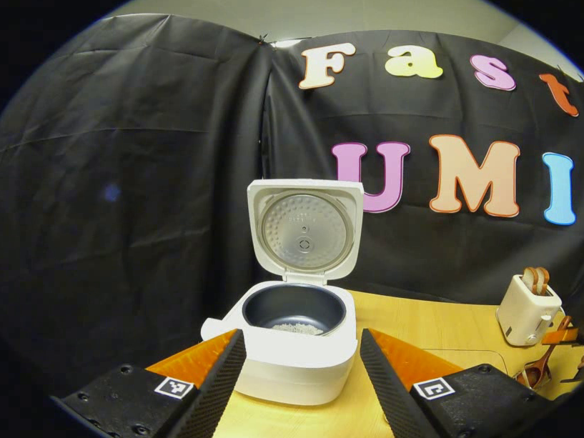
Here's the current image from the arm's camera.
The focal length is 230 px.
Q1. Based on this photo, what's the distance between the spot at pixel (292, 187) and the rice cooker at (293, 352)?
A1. Close to 31.7 cm.

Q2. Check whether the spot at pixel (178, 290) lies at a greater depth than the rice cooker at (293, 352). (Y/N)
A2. Y

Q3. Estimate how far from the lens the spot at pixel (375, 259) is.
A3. Roughly 77.4 cm.

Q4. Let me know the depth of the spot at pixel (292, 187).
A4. 42.6 cm from the camera.

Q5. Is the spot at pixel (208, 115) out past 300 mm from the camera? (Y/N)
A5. Y

